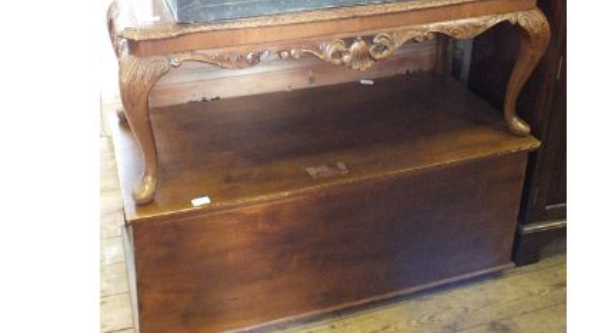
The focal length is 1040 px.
Input: Need the carved walnut coffee table's length. I need it in metres.
Output: About 1.09m
Input: distance the carved walnut coffee table at (304, 37) and the table top at (160, 20)
I need it in metres.
Output: About 0.36m
